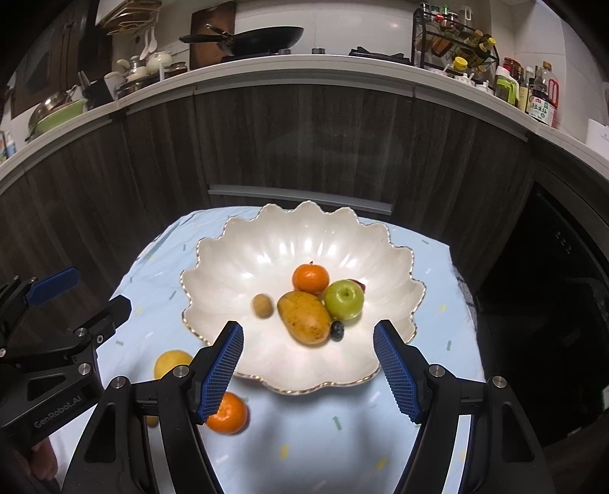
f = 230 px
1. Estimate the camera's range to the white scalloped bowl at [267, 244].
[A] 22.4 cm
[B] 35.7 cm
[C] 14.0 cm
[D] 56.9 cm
[B]
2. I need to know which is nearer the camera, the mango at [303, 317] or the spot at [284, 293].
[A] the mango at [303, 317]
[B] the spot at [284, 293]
[A]
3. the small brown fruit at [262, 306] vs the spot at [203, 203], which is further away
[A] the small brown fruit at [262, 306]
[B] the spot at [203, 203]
[B]
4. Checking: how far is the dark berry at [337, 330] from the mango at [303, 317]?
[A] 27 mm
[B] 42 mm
[B]
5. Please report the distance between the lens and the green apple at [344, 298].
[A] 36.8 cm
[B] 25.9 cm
[B]
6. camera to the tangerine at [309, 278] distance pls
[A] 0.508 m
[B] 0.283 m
[B]
